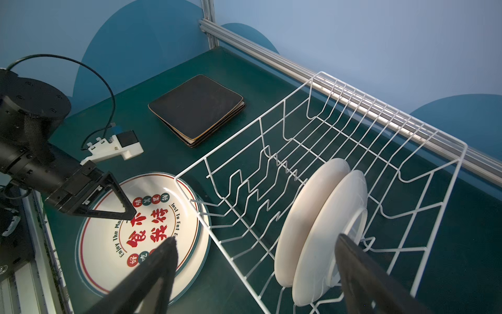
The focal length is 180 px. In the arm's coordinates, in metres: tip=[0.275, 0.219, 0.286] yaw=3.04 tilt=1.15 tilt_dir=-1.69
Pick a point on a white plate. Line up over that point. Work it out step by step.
White plate: at (312, 196)
Where the gripper would land: (248, 278)
Offset right in the picture ≈ 0.077 m
Offset up in the picture ≈ 0.065 m
Picture right, in the arm's axes = (cos(yaw), sin(yaw)) = (cos(3.04), sin(3.04)) = (-0.995, 0.101)
Picture up, in the arm's axes = (-sin(yaw), cos(yaw)) = (-0.101, -0.995)
Move = offset right * picture right + offset up * picture up = 0.077 * (-0.995, 0.101) + 0.065 * (-0.101, -0.995) = (-0.083, -0.057) m
New position = tip + move = (0.275, 0.219) + (-0.083, -0.057) = (0.192, 0.162) m
Length of the move = sqrt((-0.083)^2 + (-0.057)^2) = 0.101 m
Lined up before the move (within 0.02 m)? 0.101 >= 0.02, so no
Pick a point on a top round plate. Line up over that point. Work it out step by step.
Top round plate: at (115, 244)
Where the gripper would land: (248, 278)
Offset right in the picture ≈ -0.254 m
Offset up in the picture ≈ 0.053 m
Picture right, in the arm's axes = (cos(yaw), sin(yaw)) = (cos(3.04), sin(3.04)) = (-0.995, 0.101)
Picture up, in the arm's axes = (-sin(yaw), cos(yaw)) = (-0.101, -0.995)
Move = offset right * picture right + offset up * picture up = -0.254 * (-0.995, 0.101) + 0.053 * (-0.101, -0.995) = (0.247, -0.078) m
New position = tip + move = (0.275, 0.219) + (0.247, -0.078) = (0.522, 0.141) m
Length of the move = sqrt(0.247^2 + (-0.078)^2) = 0.259 m
Lined up before the move (within 0.02 m)? 0.259 >= 0.02, so no
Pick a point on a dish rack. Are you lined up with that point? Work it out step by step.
Dish rack: at (251, 175)
Where the gripper would land: (248, 278)
Offset right in the picture ≈ 0.008 m
Offset up in the picture ≈ 0.187 m
Picture right, in the arm's axes = (cos(yaw), sin(yaw)) = (cos(3.04), sin(3.04)) = (-0.995, 0.101)
Picture up, in the arm's axes = (-sin(yaw), cos(yaw)) = (-0.101, -0.995)
Move = offset right * picture right + offset up * picture up = 0.008 * (-0.995, 0.101) + 0.187 * (-0.101, -0.995) = (-0.027, -0.185) m
New position = tip + move = (0.275, 0.219) + (-0.027, -0.185) = (0.248, 0.034) m
Length of the move = sqrt((-0.027)^2 + (-0.185)^2) = 0.187 m
Lined up (within 0.02 m)? 0.187 >= 0.02, so no
